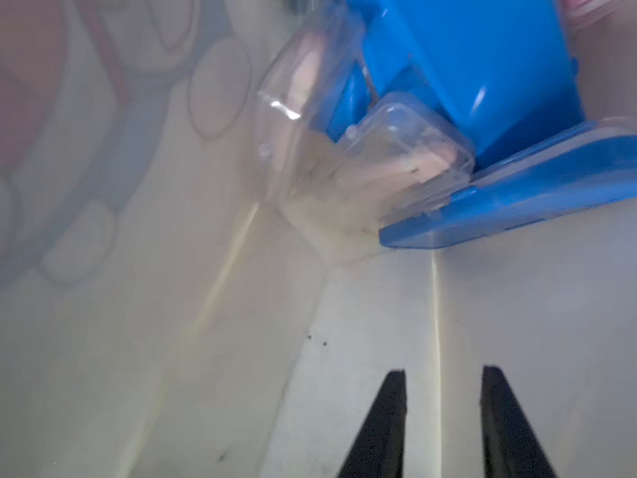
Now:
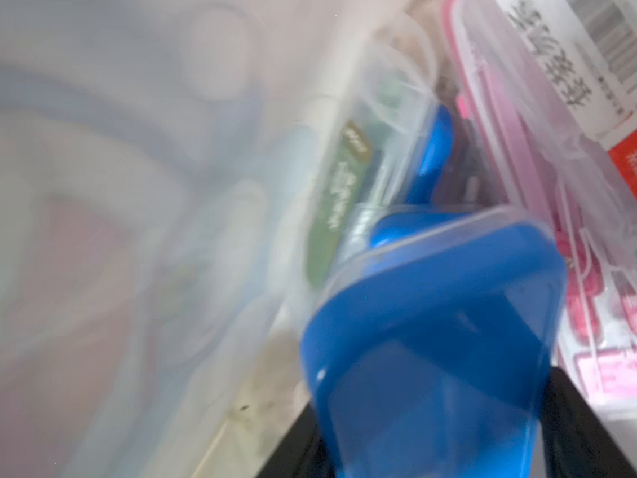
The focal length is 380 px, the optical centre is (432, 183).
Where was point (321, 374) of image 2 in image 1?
moved
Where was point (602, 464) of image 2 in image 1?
on the gripper
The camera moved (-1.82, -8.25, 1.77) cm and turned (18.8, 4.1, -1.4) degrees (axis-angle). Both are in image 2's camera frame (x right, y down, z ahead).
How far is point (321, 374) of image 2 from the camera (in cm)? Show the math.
In image 1: it moved, so can't triangulate
Depth by eye ≈ 6.6 cm
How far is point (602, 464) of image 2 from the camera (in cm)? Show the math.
In image 1: it moves with the camera, so can't triangulate
Depth by eye ≈ 6.7 cm
